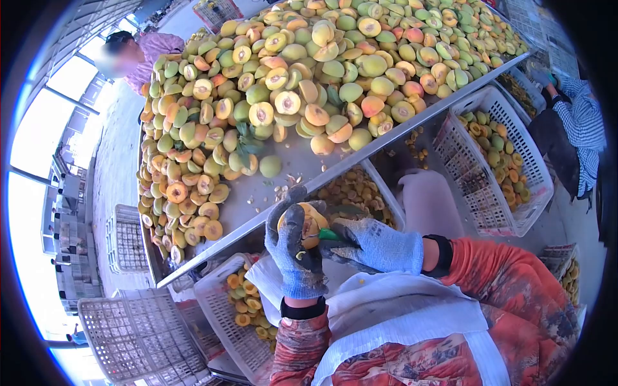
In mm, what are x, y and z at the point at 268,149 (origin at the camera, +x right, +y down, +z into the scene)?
(-123, -138, 540)

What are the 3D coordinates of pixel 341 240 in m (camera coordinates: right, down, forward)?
(0.038, 0.053, 0.245)

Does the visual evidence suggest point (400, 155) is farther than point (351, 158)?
Yes

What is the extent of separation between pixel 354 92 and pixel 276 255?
1.357 feet

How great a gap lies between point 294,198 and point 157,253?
0.747 m

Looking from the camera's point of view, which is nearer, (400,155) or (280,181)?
(280,181)

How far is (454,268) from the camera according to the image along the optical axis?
0.195 metres

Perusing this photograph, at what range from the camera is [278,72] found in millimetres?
415

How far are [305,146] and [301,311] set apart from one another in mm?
390

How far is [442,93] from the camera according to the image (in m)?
0.413

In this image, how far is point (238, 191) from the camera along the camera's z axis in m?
0.547

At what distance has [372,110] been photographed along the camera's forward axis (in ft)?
1.359

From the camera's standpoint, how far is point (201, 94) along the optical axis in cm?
46.3

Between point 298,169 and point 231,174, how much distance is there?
199 mm

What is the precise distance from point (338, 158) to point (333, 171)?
7.5 cm

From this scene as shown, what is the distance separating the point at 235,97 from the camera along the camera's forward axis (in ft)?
1.598

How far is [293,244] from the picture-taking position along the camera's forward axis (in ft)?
0.760

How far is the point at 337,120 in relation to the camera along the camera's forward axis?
1.455 ft

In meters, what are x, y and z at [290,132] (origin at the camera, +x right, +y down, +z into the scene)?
(-0.056, -0.178, 0.511)

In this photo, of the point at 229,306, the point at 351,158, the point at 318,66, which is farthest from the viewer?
the point at 229,306

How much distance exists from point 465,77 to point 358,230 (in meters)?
0.564

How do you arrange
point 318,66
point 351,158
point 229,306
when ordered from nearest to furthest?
point 351,158 < point 318,66 < point 229,306
